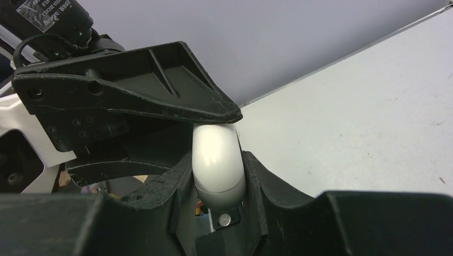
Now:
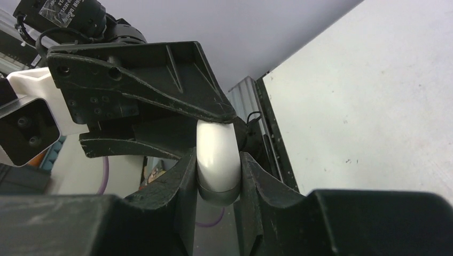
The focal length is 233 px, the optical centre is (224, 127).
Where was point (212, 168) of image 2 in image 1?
moved
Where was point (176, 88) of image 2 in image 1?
moved
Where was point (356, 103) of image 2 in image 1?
[311, 160]
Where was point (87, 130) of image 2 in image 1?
moved
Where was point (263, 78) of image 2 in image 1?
hidden
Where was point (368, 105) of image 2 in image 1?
[321, 164]
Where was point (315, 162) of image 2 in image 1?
hidden
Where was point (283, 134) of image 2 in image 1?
hidden
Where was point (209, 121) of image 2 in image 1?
moved
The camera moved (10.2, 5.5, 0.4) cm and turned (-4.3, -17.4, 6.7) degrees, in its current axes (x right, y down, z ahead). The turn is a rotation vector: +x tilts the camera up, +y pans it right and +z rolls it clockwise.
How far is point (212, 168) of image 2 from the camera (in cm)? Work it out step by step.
Match in image 1: it moved, so can't triangulate
Depth ≈ 11.5 cm
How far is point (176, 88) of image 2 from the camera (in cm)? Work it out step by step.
Match in image 1: it moved, so can't triangulate
Depth ≈ 14.3 cm
